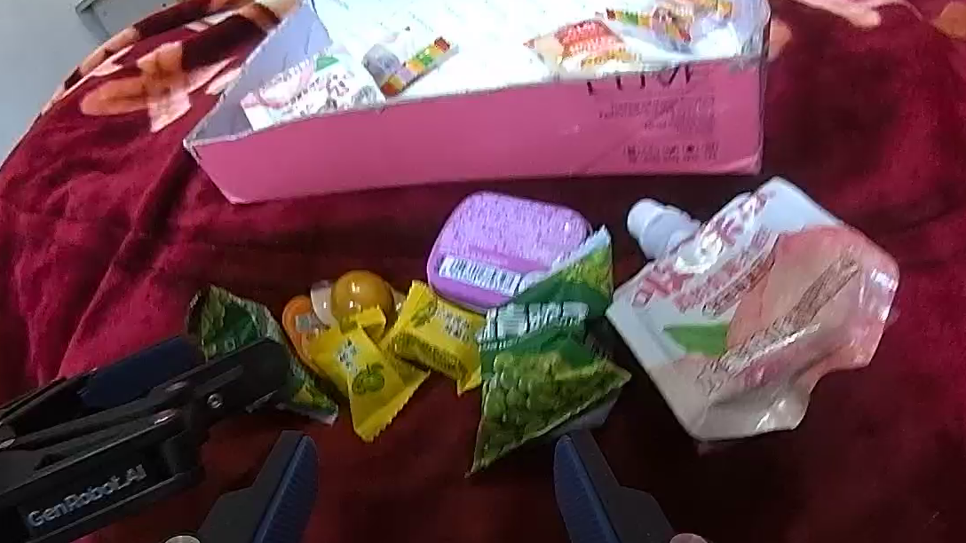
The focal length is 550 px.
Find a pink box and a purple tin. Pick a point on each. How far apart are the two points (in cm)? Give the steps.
Pink box: pixel (501, 141), depth ~ 20.5 cm
Purple tin: pixel (510, 247), depth ~ 19.8 cm
Difference across the image ~ 4.3 cm
Depth difference = 20.5 - 19.8 = 0.7 cm
Straight-line distance = sqrt(difference across the image**2 + depth difference**2) = sqrt(4.3**2 + 0.7**2) = 4.4 cm
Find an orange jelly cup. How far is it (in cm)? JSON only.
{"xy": [359, 296], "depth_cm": 21.8}
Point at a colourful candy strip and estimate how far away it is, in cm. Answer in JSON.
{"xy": [416, 61], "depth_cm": 29.8}
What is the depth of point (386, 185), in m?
0.249
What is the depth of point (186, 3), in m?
0.518
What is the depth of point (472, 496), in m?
0.156
